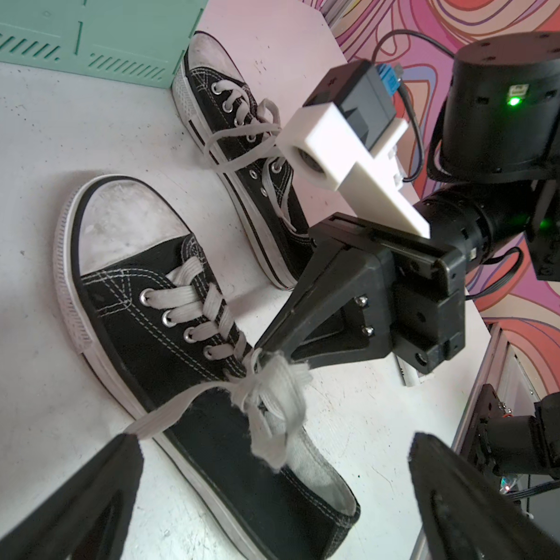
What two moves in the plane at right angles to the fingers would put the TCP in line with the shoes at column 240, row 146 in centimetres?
2.9 cm to the left, 5.8 cm up.

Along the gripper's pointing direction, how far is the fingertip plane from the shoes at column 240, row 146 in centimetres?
23.3 cm.

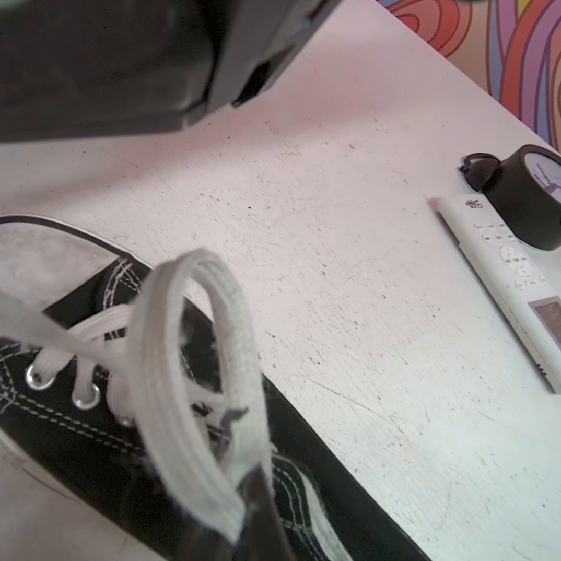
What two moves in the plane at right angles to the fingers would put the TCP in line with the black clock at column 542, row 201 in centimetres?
25.6 cm to the right, 0.5 cm up.

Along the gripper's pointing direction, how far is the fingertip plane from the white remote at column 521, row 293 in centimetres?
15.2 cm.

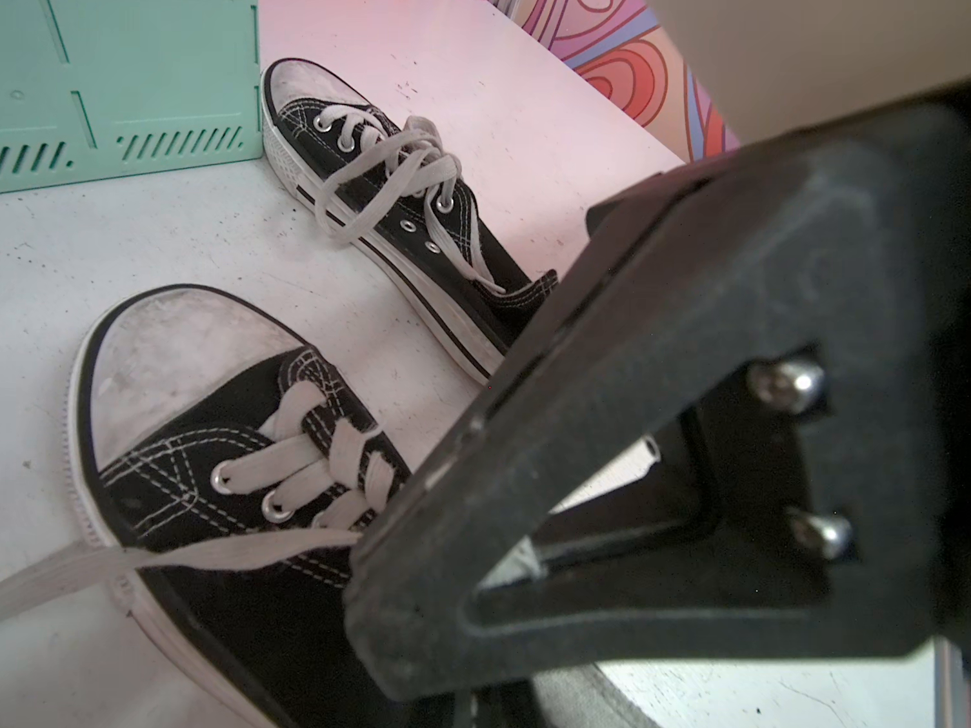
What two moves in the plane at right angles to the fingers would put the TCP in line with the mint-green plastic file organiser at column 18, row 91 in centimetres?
18.3 cm to the left, 10.3 cm up.

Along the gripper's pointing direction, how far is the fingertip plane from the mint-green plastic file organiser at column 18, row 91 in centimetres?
14.0 cm.

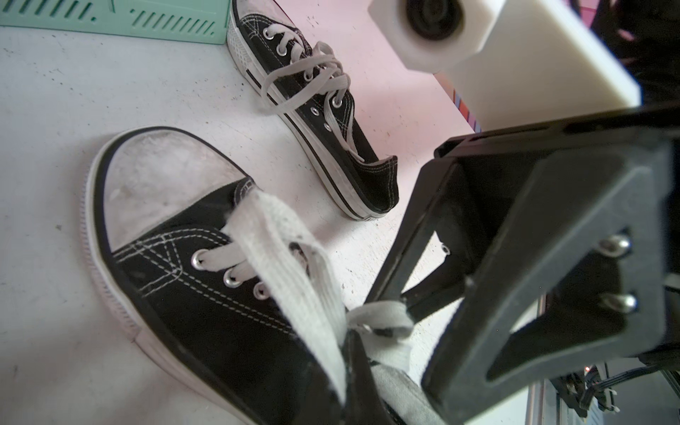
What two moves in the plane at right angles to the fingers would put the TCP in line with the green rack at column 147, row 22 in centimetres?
14.5 cm to the left, 12.4 cm up.

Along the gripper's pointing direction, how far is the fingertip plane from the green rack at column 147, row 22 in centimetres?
15.6 cm.

